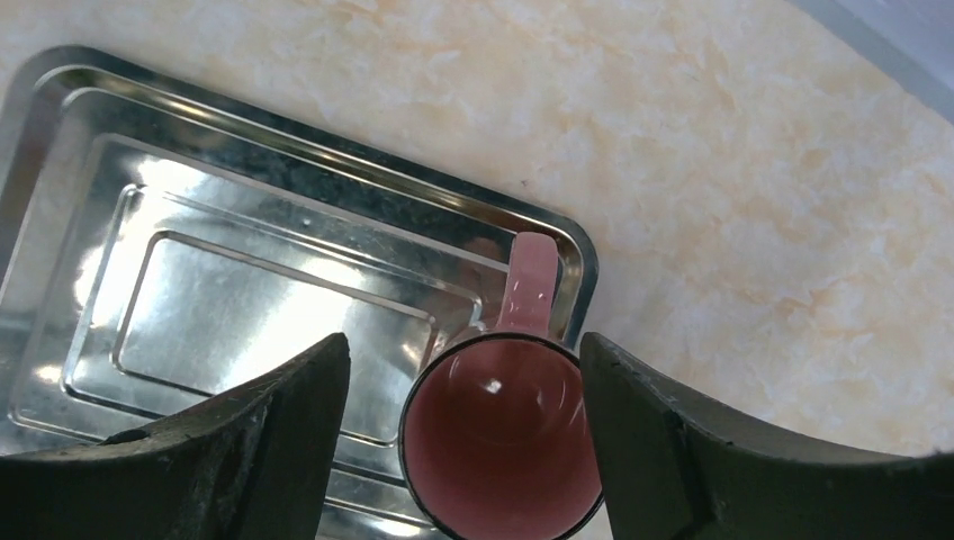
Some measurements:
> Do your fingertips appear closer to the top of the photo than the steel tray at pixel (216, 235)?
no
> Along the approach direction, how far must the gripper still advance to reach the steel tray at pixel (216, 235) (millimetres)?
approx. 123 mm
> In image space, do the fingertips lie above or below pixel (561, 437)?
above
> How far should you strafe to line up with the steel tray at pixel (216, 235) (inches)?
5.9 in left
